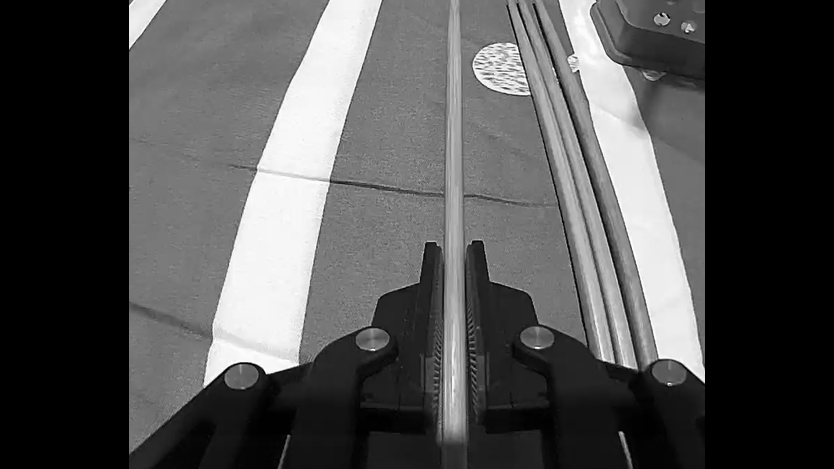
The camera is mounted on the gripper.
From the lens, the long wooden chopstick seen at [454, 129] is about 16 centimeters away.
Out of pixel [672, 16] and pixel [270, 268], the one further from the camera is pixel [672, 16].
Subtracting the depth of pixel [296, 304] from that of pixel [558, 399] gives -6 centimeters.
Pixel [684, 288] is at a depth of 13 centimeters.
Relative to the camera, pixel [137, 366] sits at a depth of 11 centimeters.
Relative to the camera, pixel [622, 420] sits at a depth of 7 centimeters.
